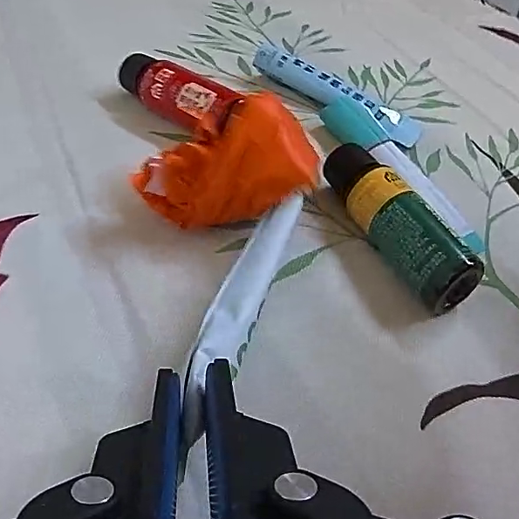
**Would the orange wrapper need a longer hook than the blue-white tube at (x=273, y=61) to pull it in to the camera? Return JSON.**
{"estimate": "no"}

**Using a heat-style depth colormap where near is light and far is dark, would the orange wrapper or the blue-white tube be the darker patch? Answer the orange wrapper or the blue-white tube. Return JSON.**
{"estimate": "the blue-white tube"}

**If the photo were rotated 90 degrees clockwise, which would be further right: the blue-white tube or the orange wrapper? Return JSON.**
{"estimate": "the blue-white tube"}

